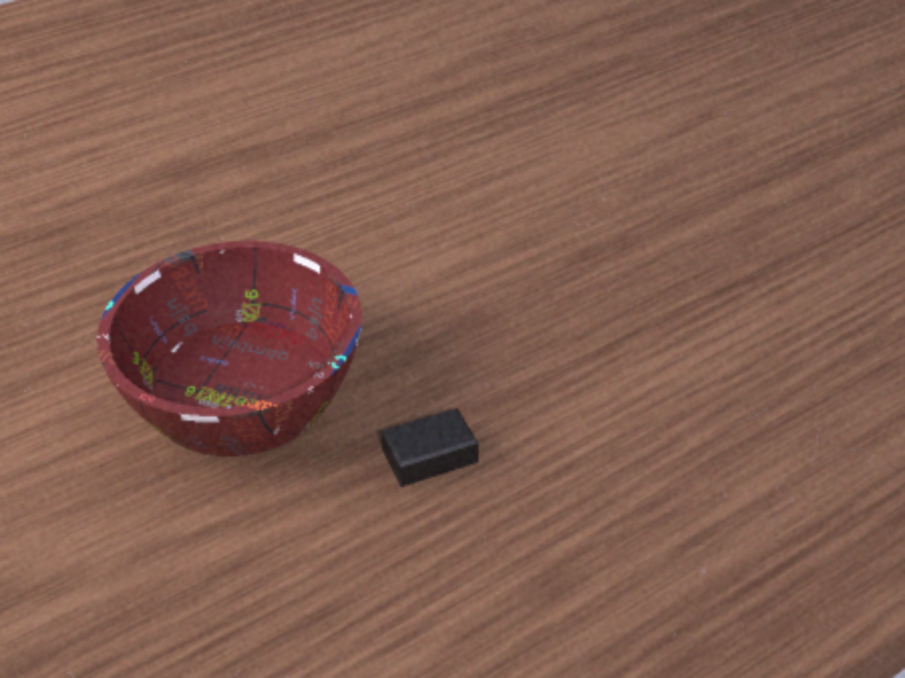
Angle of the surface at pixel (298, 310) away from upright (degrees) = 24
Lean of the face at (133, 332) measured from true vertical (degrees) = 19
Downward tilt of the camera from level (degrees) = 42
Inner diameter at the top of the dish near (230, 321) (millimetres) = 100
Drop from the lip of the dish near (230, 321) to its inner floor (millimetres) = 34
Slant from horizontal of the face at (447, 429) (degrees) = 0
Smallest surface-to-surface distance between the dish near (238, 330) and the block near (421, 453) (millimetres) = 26
